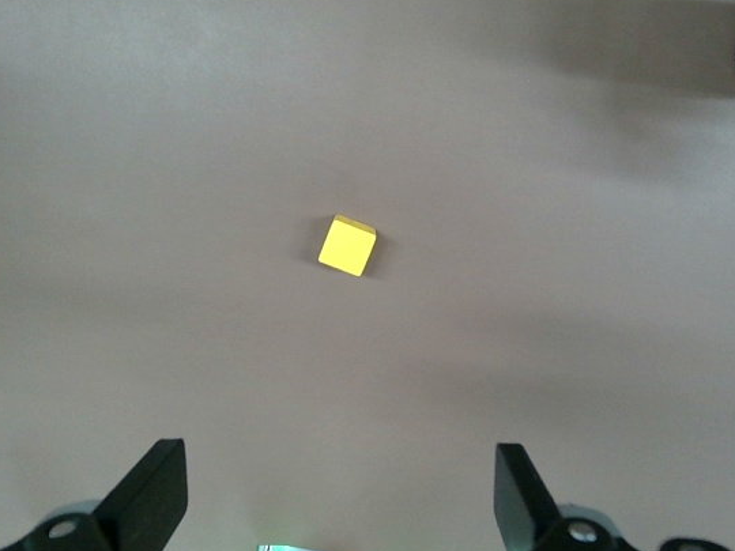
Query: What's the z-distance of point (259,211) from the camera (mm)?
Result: 613
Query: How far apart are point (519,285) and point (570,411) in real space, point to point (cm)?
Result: 18.4
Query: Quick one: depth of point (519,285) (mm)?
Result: 627
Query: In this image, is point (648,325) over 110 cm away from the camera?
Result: No
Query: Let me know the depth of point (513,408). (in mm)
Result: 666
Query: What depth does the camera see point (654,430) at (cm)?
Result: 66.9
